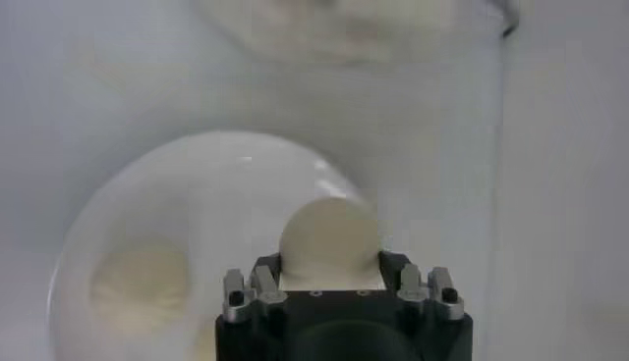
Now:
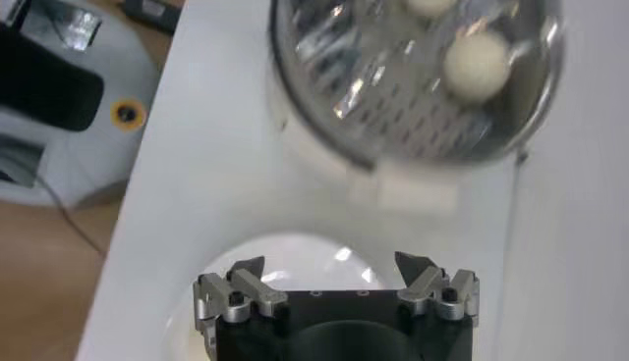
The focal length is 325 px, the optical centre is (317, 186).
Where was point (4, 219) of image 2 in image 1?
out of view
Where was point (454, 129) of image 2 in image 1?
out of view
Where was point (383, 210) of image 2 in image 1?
[353, 95]
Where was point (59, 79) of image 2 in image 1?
out of view
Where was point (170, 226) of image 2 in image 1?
[42, 134]
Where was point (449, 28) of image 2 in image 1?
out of view
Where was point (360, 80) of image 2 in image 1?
out of view
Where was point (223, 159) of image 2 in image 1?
[113, 31]
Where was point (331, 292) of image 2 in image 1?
on the gripper
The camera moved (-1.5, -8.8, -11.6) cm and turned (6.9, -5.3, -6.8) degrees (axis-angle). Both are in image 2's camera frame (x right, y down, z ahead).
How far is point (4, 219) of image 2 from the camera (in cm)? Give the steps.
Same point in image 1: out of view, so can't triangulate
Depth by eye ≈ 98.1 cm
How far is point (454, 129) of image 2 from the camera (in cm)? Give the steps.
Same point in image 1: out of view, so can't triangulate
Depth by eye ≈ 36.9 cm
